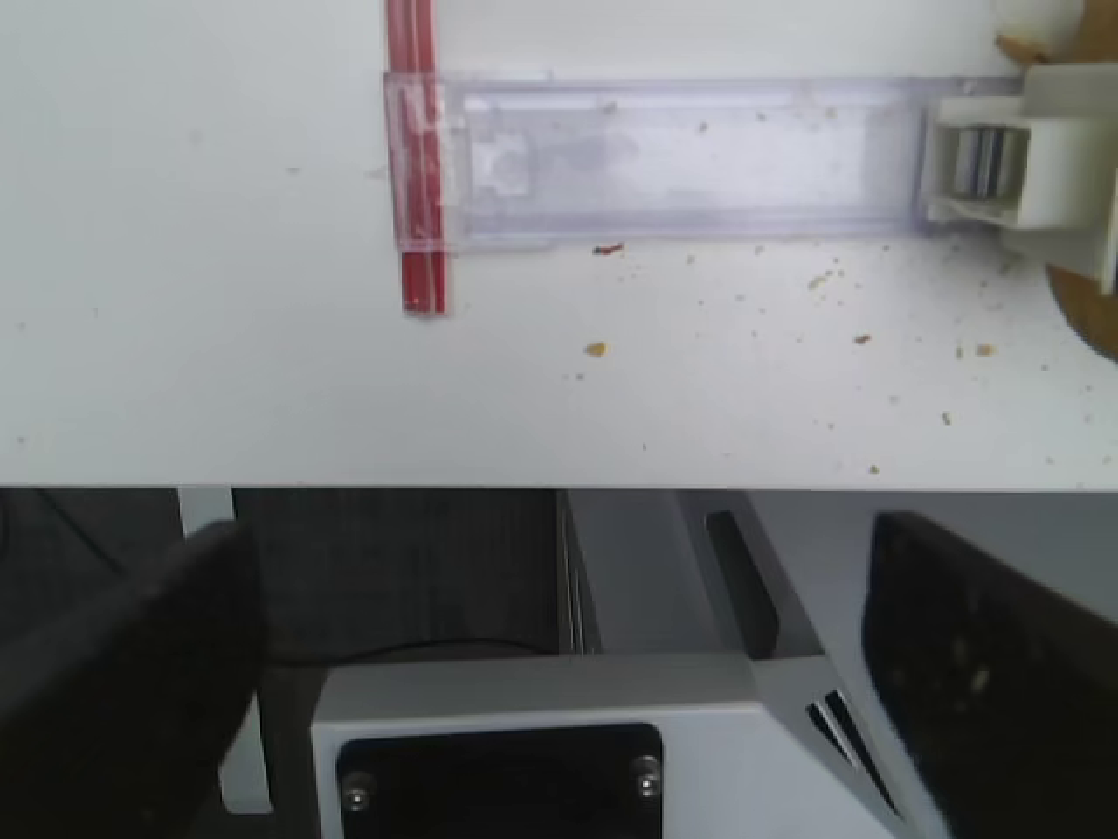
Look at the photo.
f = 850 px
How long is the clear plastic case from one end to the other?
approximately 12.3 centimetres
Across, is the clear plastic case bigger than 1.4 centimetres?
yep
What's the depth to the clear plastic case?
approximately 19.9 centimetres
